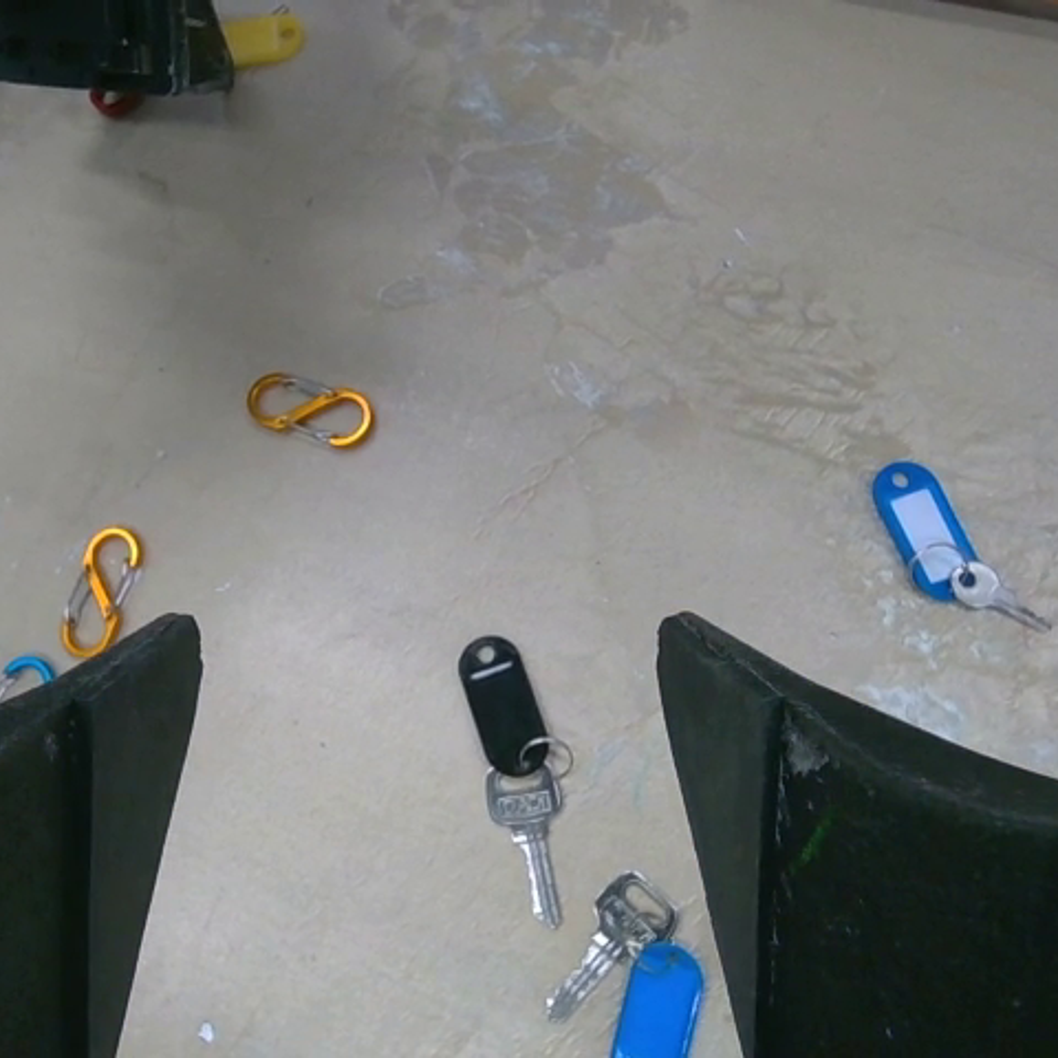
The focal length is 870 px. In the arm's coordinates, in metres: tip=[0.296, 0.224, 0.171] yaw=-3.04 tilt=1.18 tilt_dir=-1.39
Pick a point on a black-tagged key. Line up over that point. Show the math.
Black-tagged key: at (510, 721)
Going straight down, the gripper lands at: (518, 709)
Gap right in the image ≈ -0.002 m
Gap up in the image ≈ -0.004 m
Image right, in the arm's axes = (cos(yaw), sin(yaw)) = (cos(-3.04), sin(-3.04)) = (-0.995, -0.101)
Image up, in the arm's axes = (-sin(yaw), cos(yaw)) = (0.101, -0.995)
Move = gap right · image right + gap up · image up = -0.002 · (-0.995, -0.101) + (-0.004) · (0.101, -0.995) = (0.002, 0.004) m
New position = tip + move = (0.296, 0.224) + (0.002, 0.004) = (0.298, 0.228) m
Length of the move = √(0.002² + 0.004²) = 0.004 m
Lined up to begin with (within 0.02 m)? 0.004 < 0.02, so yes
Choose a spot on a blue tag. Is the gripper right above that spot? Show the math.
Blue tag: at (662, 997)
Going straight down, the gripper lands at: (518, 709)
Gap right in the image ≈ 0.041 m
Gap up in the image ≈ -0.089 m
Image right, in the arm's axes = (cos(yaw), sin(yaw)) = (cos(-3.04), sin(-3.04)) = (-0.995, -0.101)
Image up, in the arm's axes = (-sin(yaw), cos(yaw)) = (0.101, -0.995)
Move = gap right · image right + gap up · image up = 0.041 · (-0.995, -0.101) + (-0.089) · (0.101, -0.995) = (-0.050, 0.084) m
New position = tip + move = (0.296, 0.224) + (-0.050, 0.084) = (0.246, 0.308) m
Length of the move = √((-0.050)² + 0.084²) = 0.098 m
Lined up (within 0.02 m)? 0.098 ≥ 0.02, so no
